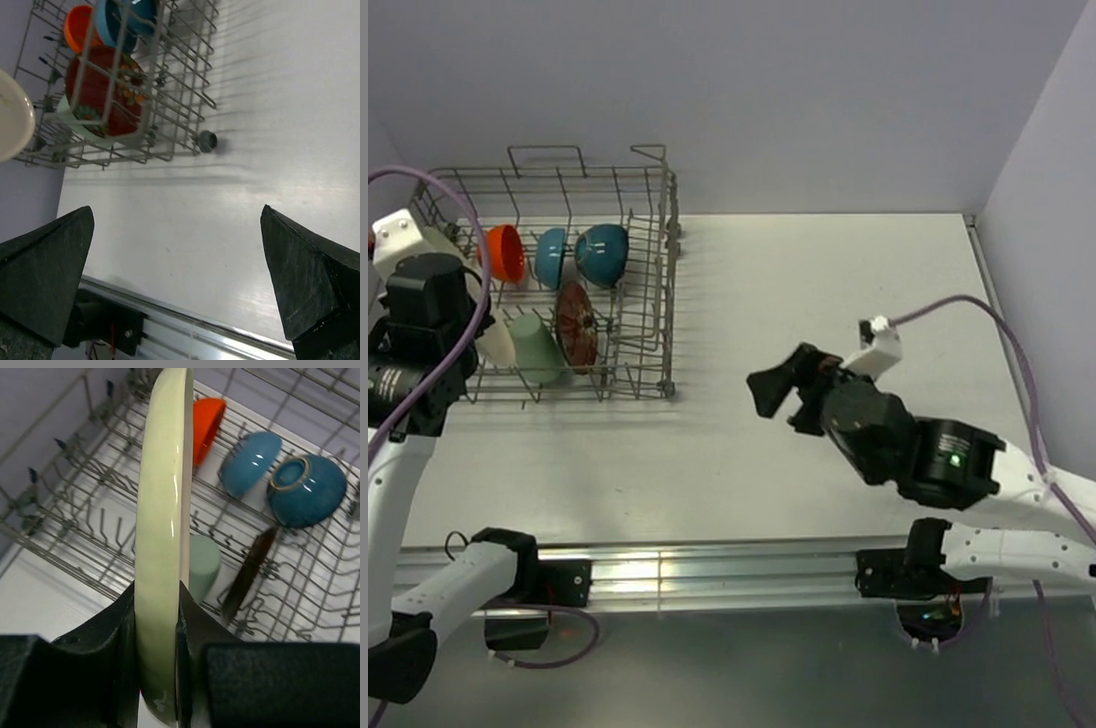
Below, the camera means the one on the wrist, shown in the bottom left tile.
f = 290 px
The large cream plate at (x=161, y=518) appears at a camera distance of 10 cm.
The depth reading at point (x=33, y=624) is 44 cm.
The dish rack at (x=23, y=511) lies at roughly 44 cm from the camera.
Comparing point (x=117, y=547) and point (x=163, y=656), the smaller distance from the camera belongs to point (x=163, y=656).
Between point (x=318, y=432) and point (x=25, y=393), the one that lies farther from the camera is point (x=318, y=432).
